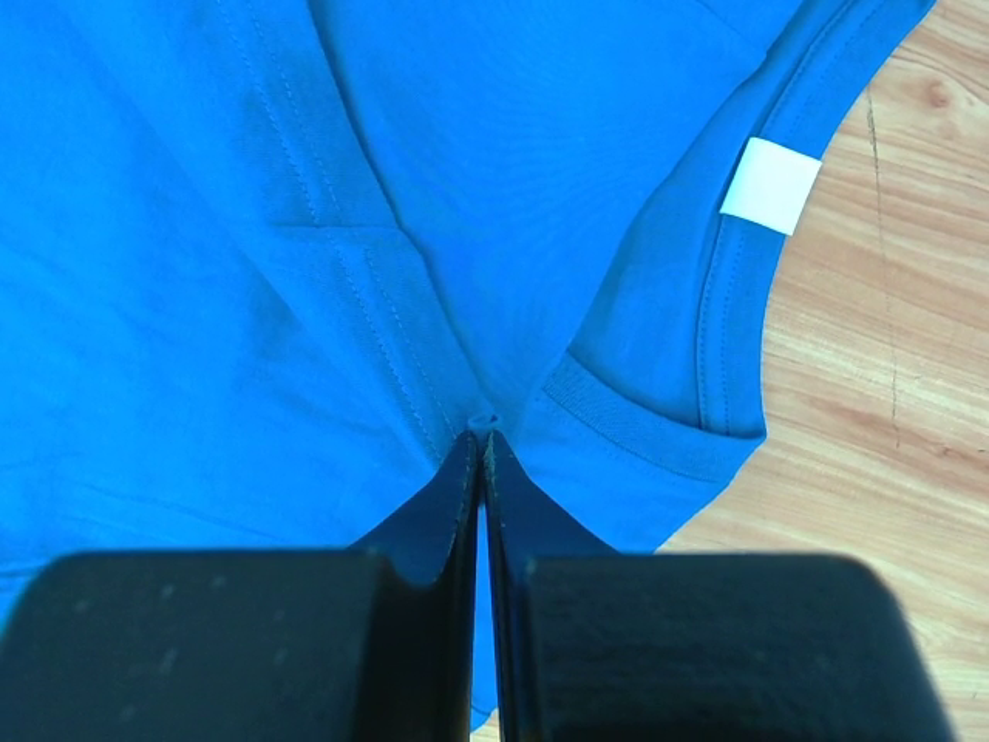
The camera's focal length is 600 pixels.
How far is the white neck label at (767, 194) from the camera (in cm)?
18.8
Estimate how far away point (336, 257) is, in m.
0.176
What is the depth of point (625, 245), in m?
0.194
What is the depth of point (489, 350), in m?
0.194
